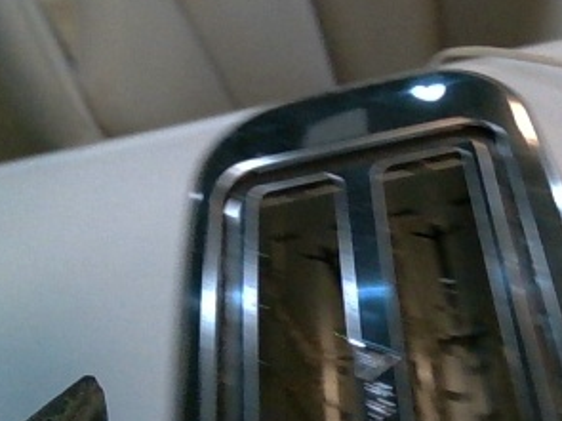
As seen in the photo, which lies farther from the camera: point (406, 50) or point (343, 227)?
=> point (406, 50)
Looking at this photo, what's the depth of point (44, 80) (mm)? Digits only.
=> 701
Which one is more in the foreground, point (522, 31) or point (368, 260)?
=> point (368, 260)
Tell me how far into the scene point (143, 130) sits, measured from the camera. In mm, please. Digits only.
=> 723
